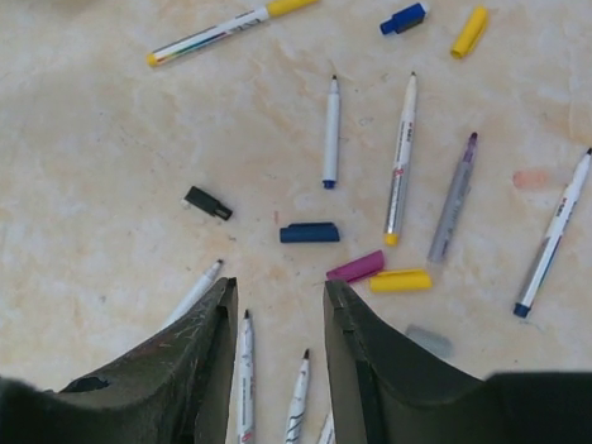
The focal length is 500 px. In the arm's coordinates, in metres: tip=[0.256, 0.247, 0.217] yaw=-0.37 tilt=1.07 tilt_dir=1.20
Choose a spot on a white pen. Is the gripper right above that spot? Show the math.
White pen: at (300, 392)
Where the gripper would land: (286, 306)
Offset right in the picture: about 0.009 m
Offset up in the picture: about -0.057 m
Picture right, in the arm's axes = (cos(yaw), sin(yaw)) = (cos(-0.37), sin(-0.37)) = (0.932, -0.362)
Picture up, in the arm's axes = (-sin(yaw), cos(yaw)) = (0.362, 0.932)
Move = offset right * picture right + offset up * picture up = 0.009 * (0.932, -0.362) + (-0.057) * (0.362, 0.932) = (-0.012, -0.056) m
New position = tip + move = (0.256, 0.247) + (-0.012, -0.056) = (0.244, 0.191) m
Distance to move = sqrt((-0.012)^2 + (-0.056)^2) = 0.057 m
Lined up (within 0.02 m)? 0.057 >= 0.02, so no
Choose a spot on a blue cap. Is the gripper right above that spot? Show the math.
Blue cap: at (300, 232)
Where the gripper would land: (286, 306)
Offset right in the picture: about 0.009 m
Offset up in the picture: about 0.052 m
Picture right, in the arm's axes = (cos(yaw), sin(yaw)) = (cos(-0.37), sin(-0.37)) = (0.932, -0.362)
Picture up, in the arm's axes = (-sin(yaw), cos(yaw)) = (0.362, 0.932)
Move = offset right * picture right + offset up * picture up = 0.009 * (0.932, -0.362) + 0.052 * (0.362, 0.932) = (0.027, 0.045) m
New position = tip + move = (0.256, 0.247) + (0.027, 0.045) = (0.283, 0.292) m
Distance to move = sqrt(0.027^2 + 0.045^2) = 0.052 m
Lined up (within 0.02 m)? 0.052 >= 0.02, so no
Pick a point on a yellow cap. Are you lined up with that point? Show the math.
Yellow cap: at (471, 33)
Where the gripper would land: (286, 306)
Offset right in the picture: about 0.136 m
Offset up in the picture: about 0.202 m
Picture right, in the arm's axes = (cos(yaw), sin(yaw)) = (cos(-0.37), sin(-0.37)) = (0.932, -0.362)
Picture up, in the arm's axes = (-sin(yaw), cos(yaw)) = (0.362, 0.932)
Move = offset right * picture right + offset up * picture up = 0.136 * (0.932, -0.362) + 0.202 * (0.362, 0.932) = (0.200, 0.139) m
New position = tip + move = (0.256, 0.247) + (0.200, 0.139) = (0.456, 0.386) m
Distance to move = sqrt(0.200^2 + 0.139^2) = 0.244 m
Lined up (within 0.02 m)? 0.244 >= 0.02, so no
